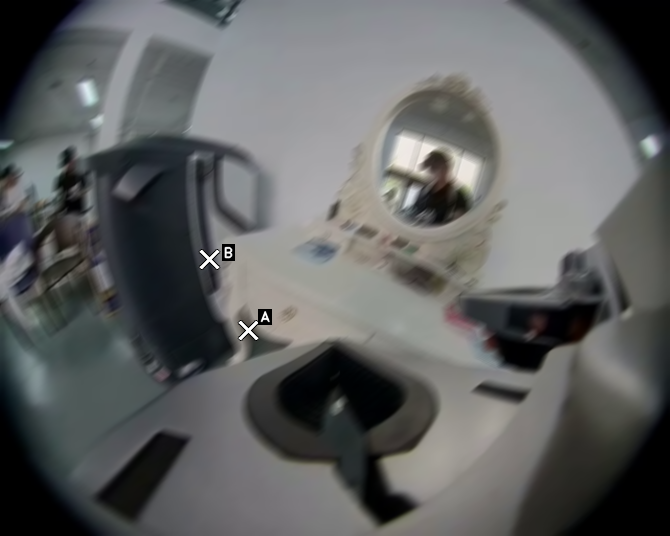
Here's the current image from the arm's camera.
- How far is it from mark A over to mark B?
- about 0.614 meters
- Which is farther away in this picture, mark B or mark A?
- mark A
